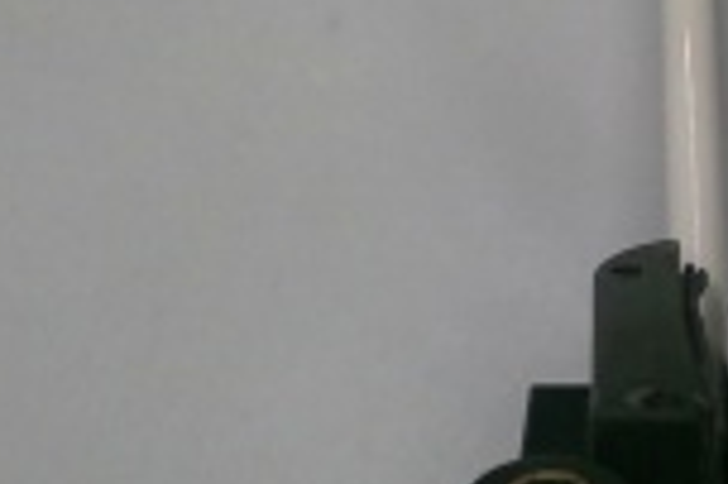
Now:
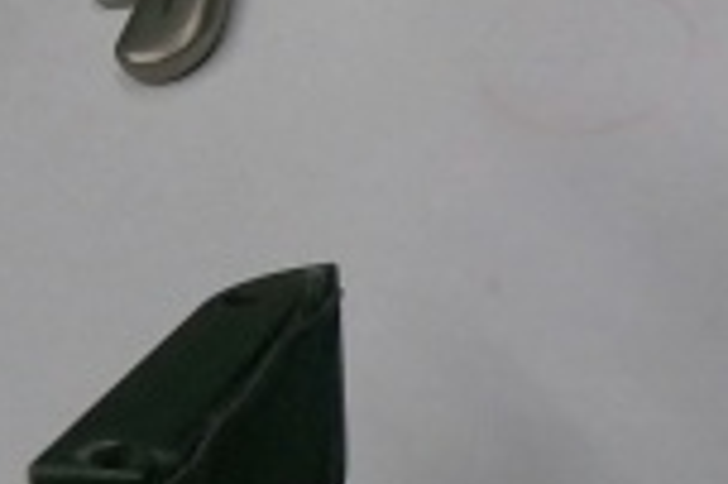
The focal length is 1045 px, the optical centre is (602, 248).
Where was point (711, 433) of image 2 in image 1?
[520, 212]
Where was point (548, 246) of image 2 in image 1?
out of view
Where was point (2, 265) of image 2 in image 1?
out of view
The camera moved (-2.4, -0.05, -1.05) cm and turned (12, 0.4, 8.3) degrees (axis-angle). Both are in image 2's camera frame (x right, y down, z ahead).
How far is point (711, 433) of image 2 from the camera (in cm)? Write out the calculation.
In image 1: (520, 212)
Lens distortion: small
Corrected for the turn = (520, 212) rotated by (-12, -0.4, -8.3) degrees = (523, 445)
Parallax in x = 523 - 711 = -188 px
Pixels from centre = 523 - 602 = -79 px
Depth = (focal length * move right - pixels from centre * move ahead) / parallax = (1045 * (-2.4) - (-79) * (-1.05)) / (-188) = (-2508 - 82.95) / (-188) = -2590.95 / (-188) = 13.8 cm
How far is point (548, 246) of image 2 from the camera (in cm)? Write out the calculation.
In image 1: out of view, so can't triangulate
Estimated depth ≈ 16.0 cm
